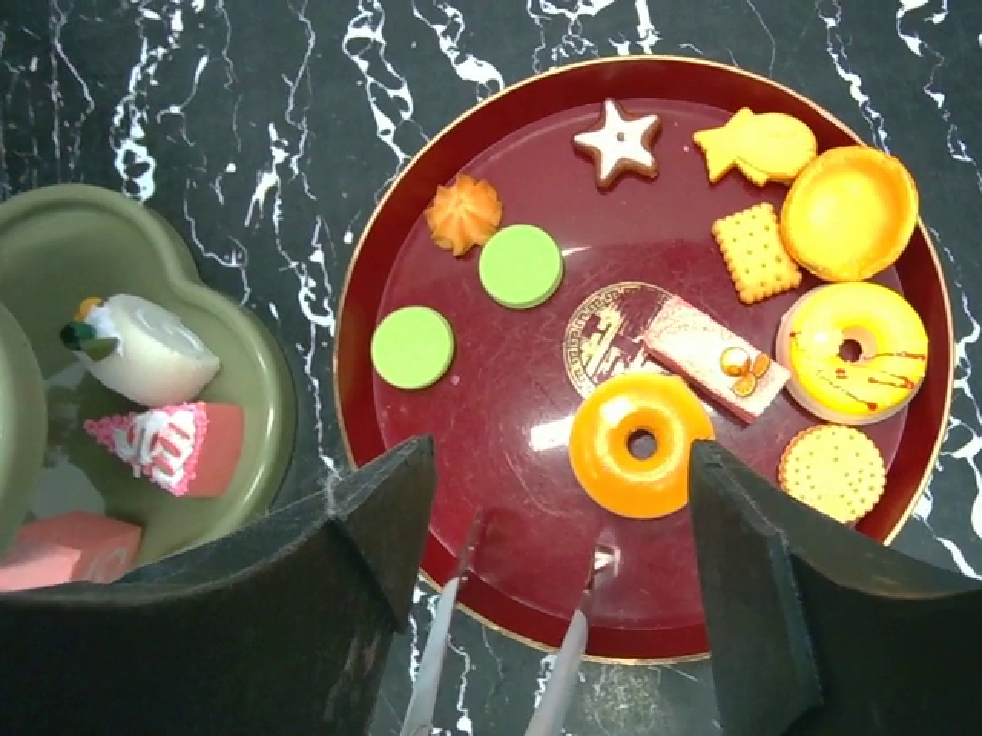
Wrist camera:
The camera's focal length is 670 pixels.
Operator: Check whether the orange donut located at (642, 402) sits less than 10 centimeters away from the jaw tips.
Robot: no
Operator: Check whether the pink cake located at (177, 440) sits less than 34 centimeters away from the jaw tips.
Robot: yes
